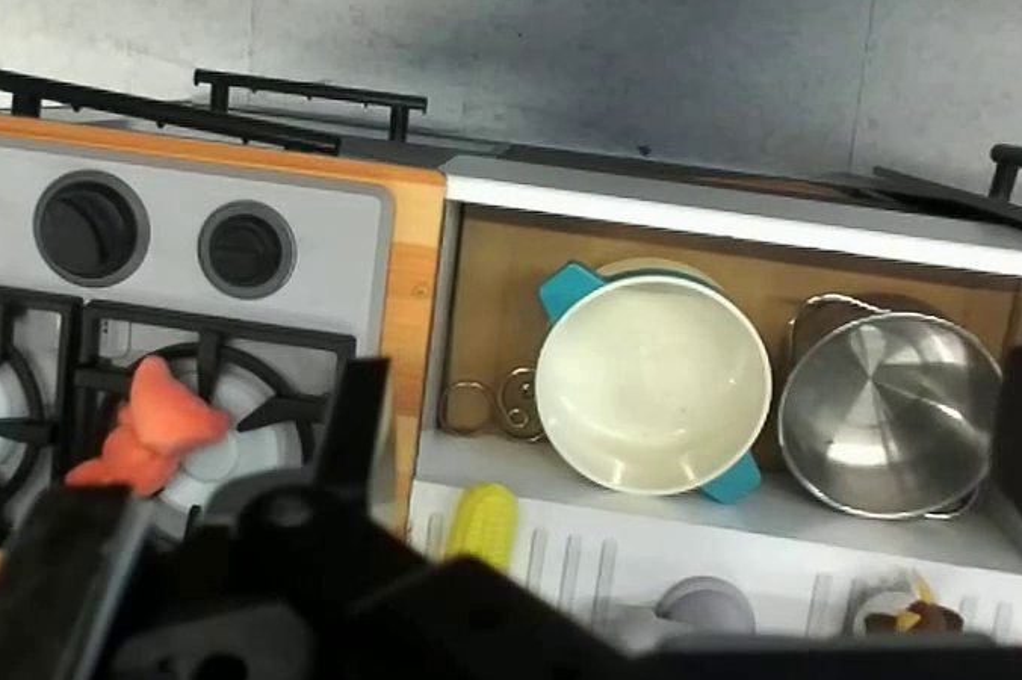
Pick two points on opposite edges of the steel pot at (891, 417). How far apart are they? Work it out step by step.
Actual span: about 11.7 cm
Edge pixels: (875, 519), (897, 312)
Apparent span = sqrt((897 - 875)^2 + (519 - 312)^2) = 208 px
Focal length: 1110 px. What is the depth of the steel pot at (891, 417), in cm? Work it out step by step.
Depth = focal length * actual span / apparent span = 1110 * 11.7 / 208 = 62.4 cm
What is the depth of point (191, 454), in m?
0.55
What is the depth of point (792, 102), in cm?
114.7
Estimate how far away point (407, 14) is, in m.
1.14
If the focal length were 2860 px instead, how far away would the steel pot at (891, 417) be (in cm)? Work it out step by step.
Depth = focal length * actual span / apparent span = 2860 * 11.7 / 208 = 160.9 cm
